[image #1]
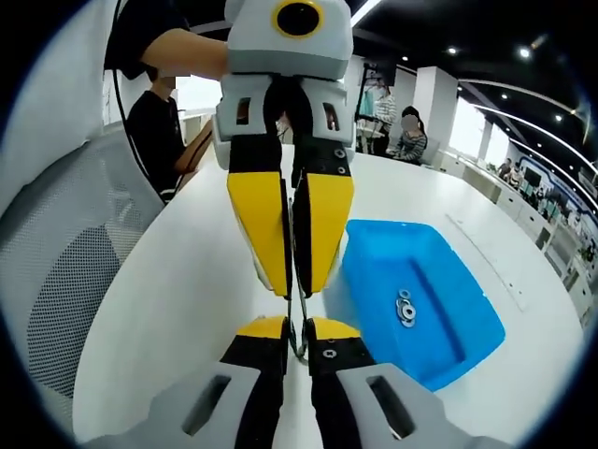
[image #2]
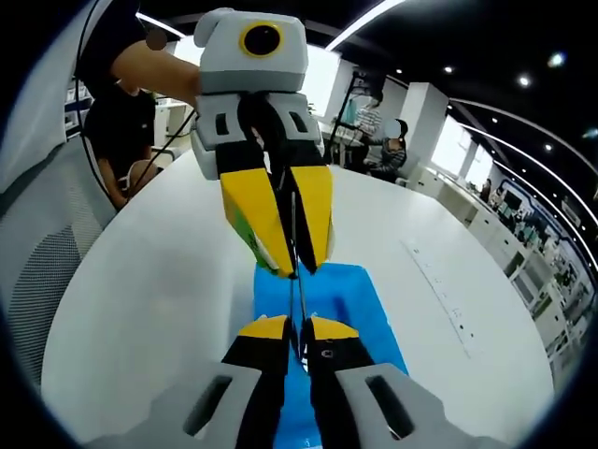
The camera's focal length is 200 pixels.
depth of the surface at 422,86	271.9 cm
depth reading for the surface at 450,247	46.3 cm
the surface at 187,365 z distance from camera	12.1 cm
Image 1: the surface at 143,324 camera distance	11.6 cm
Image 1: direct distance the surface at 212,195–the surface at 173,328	23.9 cm
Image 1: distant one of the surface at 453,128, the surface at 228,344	the surface at 453,128
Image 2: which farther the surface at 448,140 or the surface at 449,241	the surface at 448,140
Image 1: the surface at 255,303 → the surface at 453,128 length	535.5 cm
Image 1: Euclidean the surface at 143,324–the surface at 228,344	8.3 cm
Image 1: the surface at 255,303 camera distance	16.1 cm
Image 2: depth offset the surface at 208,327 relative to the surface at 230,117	6.2 cm
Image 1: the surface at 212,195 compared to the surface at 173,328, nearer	the surface at 173,328
